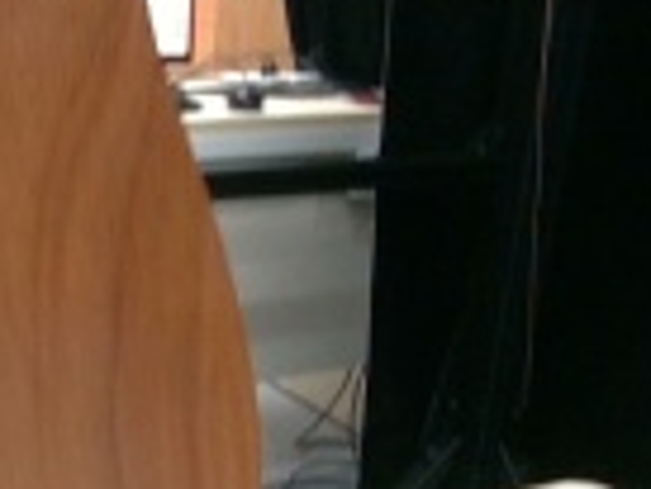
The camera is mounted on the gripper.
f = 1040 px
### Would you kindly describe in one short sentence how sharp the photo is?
The photo is blurry, with little fine detail.

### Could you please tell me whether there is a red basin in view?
No, there is no red basin in view.

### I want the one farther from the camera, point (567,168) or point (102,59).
Point (567,168)

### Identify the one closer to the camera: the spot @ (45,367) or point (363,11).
The spot @ (45,367)

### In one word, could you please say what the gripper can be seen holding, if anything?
Nothing

